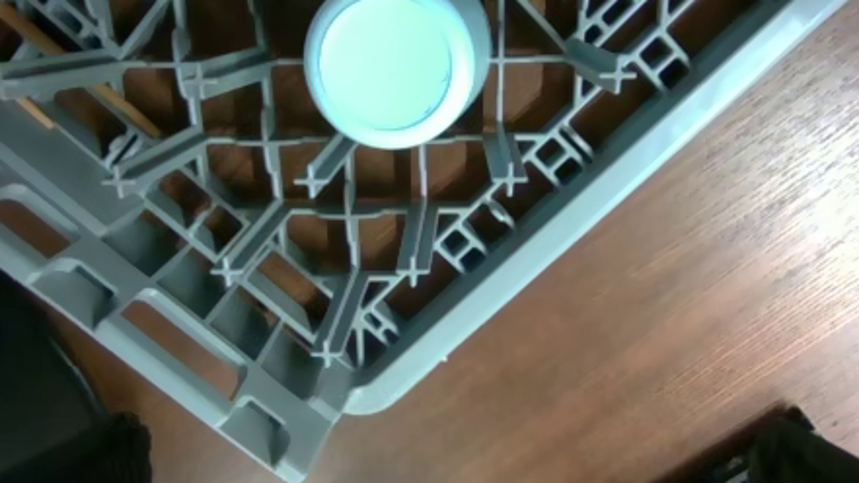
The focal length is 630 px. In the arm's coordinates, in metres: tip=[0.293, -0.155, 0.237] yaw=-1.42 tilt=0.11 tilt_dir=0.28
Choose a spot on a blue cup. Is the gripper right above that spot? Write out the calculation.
Blue cup: pixel (394, 53)
Going straight down, the gripper lands at: (456, 140)
Gap right in the picture ~ -0.020 m
Gap up in the picture ~ 0.049 m
Picture right, in the arm's axes = (cos(yaw), sin(yaw)) = (cos(-1.42), sin(-1.42)) = (0.150, -0.989)
Picture up, in the arm's axes = (-sin(yaw), cos(yaw)) = (0.989, 0.150)
Move = gap right * picture right + gap up * picture up = -0.020 * (0.150, -0.989) + 0.049 * (0.989, 0.150) = (0.045, 0.027) m
New position = tip + move = (0.293, -0.155) + (0.045, 0.027) = (0.338, -0.128) m
Distance to move = sqrt(0.045**2 + 0.027**2) = 0.052 m
Lined up (within 0.02 m)? 0.052 >= 0.02, so no
